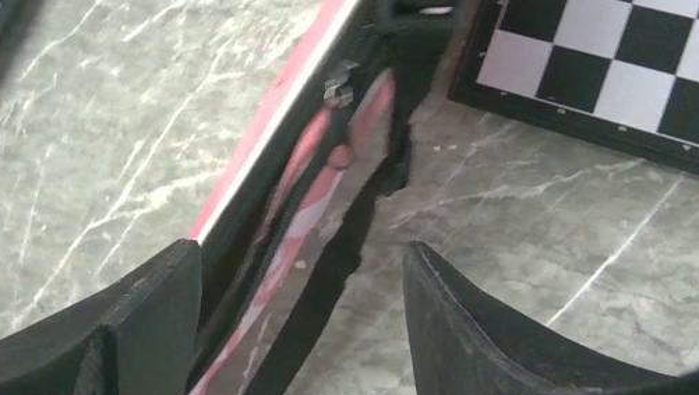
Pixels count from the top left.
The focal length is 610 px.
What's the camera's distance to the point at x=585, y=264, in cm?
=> 37.9 centimeters.
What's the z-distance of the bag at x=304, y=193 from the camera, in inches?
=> 7.7 inches.
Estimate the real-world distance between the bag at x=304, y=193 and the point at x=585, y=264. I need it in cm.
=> 24.6 centimeters.
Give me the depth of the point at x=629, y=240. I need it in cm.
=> 37.4 centimeters.
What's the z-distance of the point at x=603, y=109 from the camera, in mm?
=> 365 millimeters.
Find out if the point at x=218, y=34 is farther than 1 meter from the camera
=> No.
